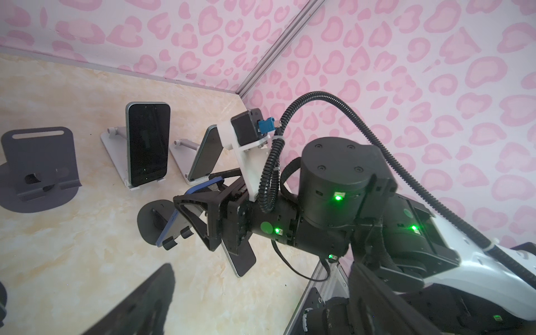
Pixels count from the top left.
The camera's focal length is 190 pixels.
(1) My fingers vs the grey round-based phone stand at (40, 182): how far apart, left to right?
Solution: left: 28.5 centimeters
(2) Robot, how far forward along the tool axis is the grey round-based phone stand at (40, 182) from your fingertips?
Solution: ~14.4 centimeters
